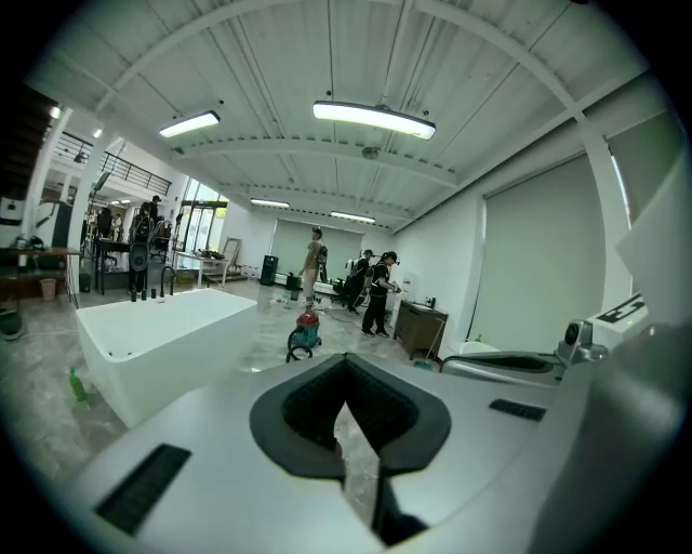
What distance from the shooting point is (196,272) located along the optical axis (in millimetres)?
3592

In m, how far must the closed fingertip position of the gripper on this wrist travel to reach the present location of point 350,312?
4.374

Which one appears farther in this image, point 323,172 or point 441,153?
point 323,172

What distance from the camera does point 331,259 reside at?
17.382 ft

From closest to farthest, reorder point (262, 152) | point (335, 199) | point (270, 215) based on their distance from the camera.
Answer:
1. point (262, 152)
2. point (335, 199)
3. point (270, 215)

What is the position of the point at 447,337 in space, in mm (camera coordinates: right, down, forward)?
(1569, 975, 2196)

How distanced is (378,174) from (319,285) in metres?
3.869

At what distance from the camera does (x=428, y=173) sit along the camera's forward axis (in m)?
2.129

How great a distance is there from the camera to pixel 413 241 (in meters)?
4.117

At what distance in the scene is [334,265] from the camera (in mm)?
5303

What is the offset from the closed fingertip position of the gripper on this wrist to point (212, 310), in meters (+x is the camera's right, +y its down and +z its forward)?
(-1.183, 0.270, 1.101)

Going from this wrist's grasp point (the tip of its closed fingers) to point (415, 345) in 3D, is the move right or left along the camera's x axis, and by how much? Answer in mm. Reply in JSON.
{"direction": "right", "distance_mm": 1076}

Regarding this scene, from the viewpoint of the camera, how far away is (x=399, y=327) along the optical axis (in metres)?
2.868

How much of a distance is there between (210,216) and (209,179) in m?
2.002

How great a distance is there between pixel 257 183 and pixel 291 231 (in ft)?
5.919

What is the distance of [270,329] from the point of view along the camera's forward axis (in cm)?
238.0

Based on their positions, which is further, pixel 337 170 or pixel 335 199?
pixel 335 199

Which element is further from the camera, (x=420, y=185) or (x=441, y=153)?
(x=420, y=185)

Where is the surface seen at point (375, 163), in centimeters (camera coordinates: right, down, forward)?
(45.9, -163.9, 216.3)

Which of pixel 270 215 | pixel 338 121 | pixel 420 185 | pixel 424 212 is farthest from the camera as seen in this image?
pixel 270 215

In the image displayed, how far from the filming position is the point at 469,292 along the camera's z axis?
6.578ft

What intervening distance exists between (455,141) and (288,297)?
4.913 m

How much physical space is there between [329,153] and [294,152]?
54.9cm

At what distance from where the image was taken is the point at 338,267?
530.5 centimetres

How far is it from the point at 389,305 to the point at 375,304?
3.855 feet

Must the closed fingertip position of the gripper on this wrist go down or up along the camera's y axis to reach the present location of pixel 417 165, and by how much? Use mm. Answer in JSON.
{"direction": "up", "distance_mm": 1716}

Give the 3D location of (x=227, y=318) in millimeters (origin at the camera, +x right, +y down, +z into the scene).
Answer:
(-986, 379, 1186)
